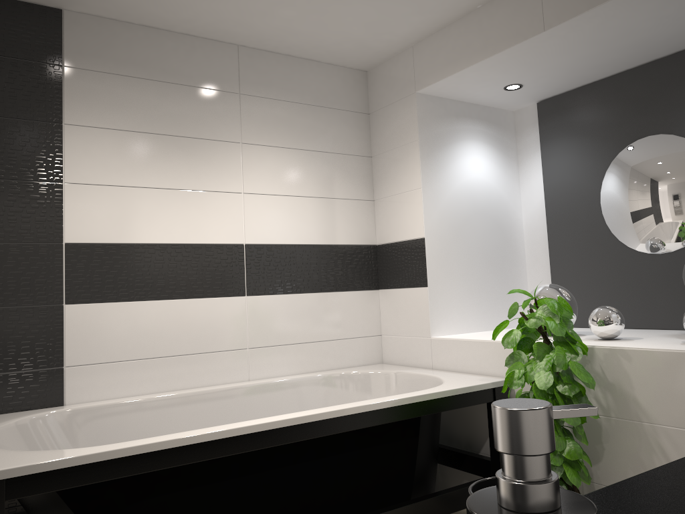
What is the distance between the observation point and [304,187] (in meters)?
3.46

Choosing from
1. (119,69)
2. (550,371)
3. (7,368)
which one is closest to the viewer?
(550,371)

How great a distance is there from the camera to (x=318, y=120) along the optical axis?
3.57 metres

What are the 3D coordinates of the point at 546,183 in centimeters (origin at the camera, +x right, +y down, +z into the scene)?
(125, -33, 364)

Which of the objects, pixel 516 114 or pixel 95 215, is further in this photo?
pixel 516 114

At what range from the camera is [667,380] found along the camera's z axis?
7.24 ft

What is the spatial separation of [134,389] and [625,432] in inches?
85.1

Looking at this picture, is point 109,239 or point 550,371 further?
point 109,239

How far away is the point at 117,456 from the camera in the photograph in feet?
5.93

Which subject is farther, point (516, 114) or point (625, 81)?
point (516, 114)

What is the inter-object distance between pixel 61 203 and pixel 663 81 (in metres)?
3.03

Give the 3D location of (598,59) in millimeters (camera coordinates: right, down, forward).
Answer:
(1314, -915, 3044)

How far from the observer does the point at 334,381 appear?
3.31 meters

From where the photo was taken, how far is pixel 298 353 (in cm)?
333

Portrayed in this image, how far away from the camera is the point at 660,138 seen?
3.05 metres

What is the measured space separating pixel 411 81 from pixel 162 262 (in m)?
1.73

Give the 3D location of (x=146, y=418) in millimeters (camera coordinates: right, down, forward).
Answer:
(-908, 837, 2743)

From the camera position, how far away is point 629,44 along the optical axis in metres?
2.87

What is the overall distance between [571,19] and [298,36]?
4.67 feet

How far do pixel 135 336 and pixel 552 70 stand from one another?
2543 millimetres

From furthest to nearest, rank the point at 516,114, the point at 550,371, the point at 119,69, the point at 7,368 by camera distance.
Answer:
the point at 516,114 → the point at 119,69 → the point at 7,368 → the point at 550,371

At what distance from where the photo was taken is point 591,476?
8.06ft

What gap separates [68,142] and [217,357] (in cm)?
127
